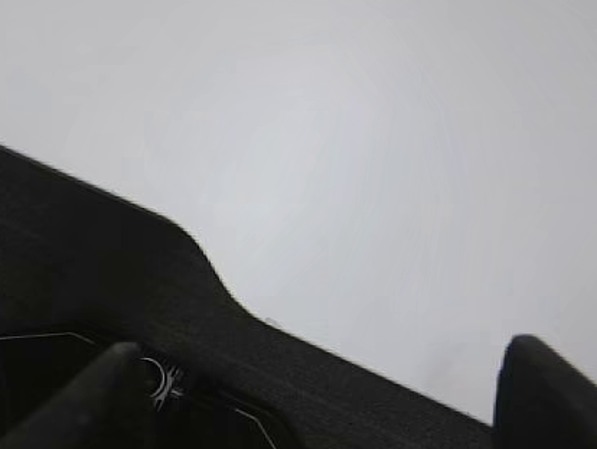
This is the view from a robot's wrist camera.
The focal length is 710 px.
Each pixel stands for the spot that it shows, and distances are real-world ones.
- Based on this photo, what's the distance between the point at column 51, row 238 and the point at column 508, row 443? Don't use digits.
- nine hundred ninety-four millimetres
- Based on this photo, what's the distance between the point at column 319, row 156 and the point at column 257, row 290? Don't use digits.
- sixty-six millimetres
- Based on this photo, what's the distance between the point at column 136, row 224 and the point at column 555, row 223? Don't use digits.
- seven hundred ninety-eight millimetres
- what is distance of the point at column 257, row 290 to the camera
Don't use digits.
- three hundred five millimetres
- What's the z-distance of the point at column 51, row 238 from the camera? Don't use digits.
- one thousand twenty-eight millimetres
- I want to know how far the point at column 587, row 246 is from the camera. Don't use digits.
- two hundred ninety-two millimetres
- What's the depth to the point at column 555, row 223? Don't use digits.
- two hundred ninety-six millimetres
